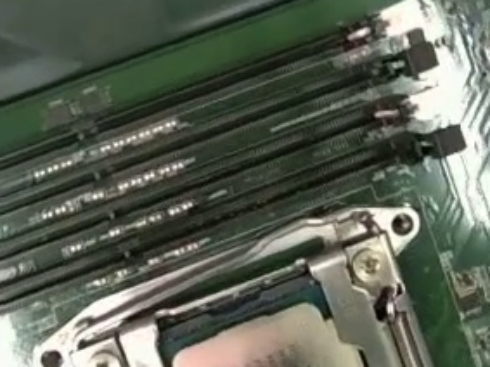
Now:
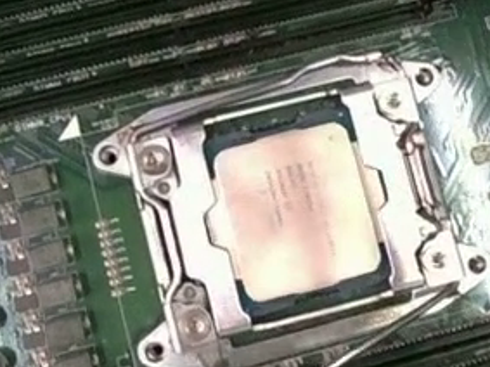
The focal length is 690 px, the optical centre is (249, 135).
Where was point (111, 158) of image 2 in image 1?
[55, 361]
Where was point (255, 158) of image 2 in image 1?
[218, 353]
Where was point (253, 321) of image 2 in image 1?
out of view
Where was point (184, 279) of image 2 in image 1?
out of view
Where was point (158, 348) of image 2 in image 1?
out of view
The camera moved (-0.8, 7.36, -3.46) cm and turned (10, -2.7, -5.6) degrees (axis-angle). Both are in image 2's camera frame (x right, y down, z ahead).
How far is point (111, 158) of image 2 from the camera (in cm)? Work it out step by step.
Same point in image 1: (55, 361)
Lens distortion: small
With the camera's turn undone = (55, 361) rotated by (-10, 2.7, 5.6) degrees = (48, 479)
Shift in y = 479 − 158 = 321 px
Pixels from centre = 479 − 135 = 344 px
Depth = (focal length × move down − pixels from centre × move ahead) ÷ shift = (690 × 7.36 − 344 × (-3.46)) ÷ 321 = (5078.4 − (-1190.24)) ÷ 321 = 6268.64 ÷ 321 = 19.5 cm
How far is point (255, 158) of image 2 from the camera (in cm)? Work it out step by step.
Same point in image 1: (218, 353)
Lens distortion: small
With the camera's turn undone = (218, 353) rotated by (-10, 2.7, 5.6) degrees = (221, 491)
Shift in y = 491 − 158 = 333 px
Pixels from centre = 491 − 135 = 356 px
Depth = (focal length × move down − pixels from centre × move ahead) ÷ shift = (690 × 7.36 − 356 × (-3.46)) ÷ 333 = (5078.4 − (-1231.76)) ÷ 333 = 6310.16 ÷ 333 = 18.9 cm
